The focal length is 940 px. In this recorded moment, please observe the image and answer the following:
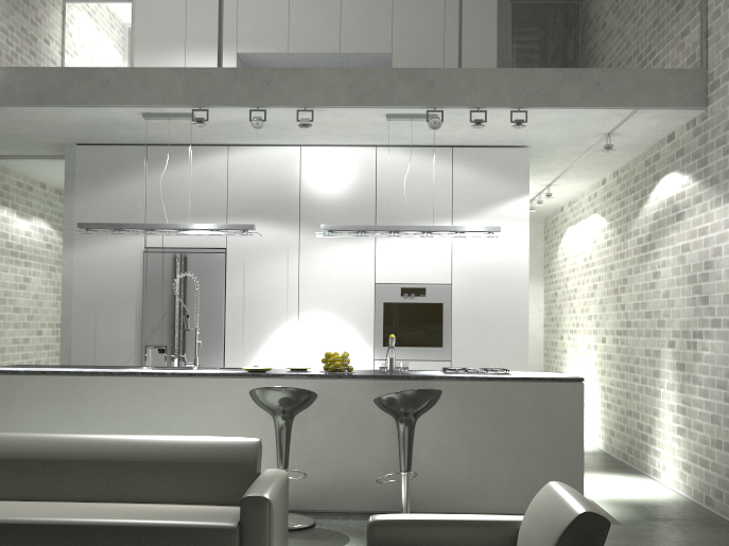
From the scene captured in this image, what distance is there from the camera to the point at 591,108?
7177 mm

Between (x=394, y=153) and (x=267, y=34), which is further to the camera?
(x=267, y=34)

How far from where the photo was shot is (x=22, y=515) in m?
4.35

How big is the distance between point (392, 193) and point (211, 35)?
12.0ft

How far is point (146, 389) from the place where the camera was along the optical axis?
22.0 feet

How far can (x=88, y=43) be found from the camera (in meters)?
11.9

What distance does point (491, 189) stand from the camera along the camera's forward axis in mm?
8646

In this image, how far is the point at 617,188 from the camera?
9.87 m

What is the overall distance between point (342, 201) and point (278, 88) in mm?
1696

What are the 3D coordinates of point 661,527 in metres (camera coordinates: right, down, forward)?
(1.99, 1.71, 6.31)

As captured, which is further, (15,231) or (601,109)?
(15,231)

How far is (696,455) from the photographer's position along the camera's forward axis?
286 inches

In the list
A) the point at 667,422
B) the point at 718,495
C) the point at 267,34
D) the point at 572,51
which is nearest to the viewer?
the point at 718,495

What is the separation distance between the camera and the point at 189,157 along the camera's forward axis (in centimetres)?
872

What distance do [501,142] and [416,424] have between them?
3.06m

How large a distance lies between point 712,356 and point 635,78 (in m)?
2.16

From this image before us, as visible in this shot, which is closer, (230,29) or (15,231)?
(15,231)

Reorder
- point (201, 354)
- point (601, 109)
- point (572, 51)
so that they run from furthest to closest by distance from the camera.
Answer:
point (572, 51) > point (201, 354) > point (601, 109)

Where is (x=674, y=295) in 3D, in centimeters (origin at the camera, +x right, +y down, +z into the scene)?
(258, 19, 787)

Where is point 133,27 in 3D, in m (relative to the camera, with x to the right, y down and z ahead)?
(-2.90, -3.08, 11.79)

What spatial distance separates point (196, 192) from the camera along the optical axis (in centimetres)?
870

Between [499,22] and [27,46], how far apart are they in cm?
561

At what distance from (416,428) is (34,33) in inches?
281
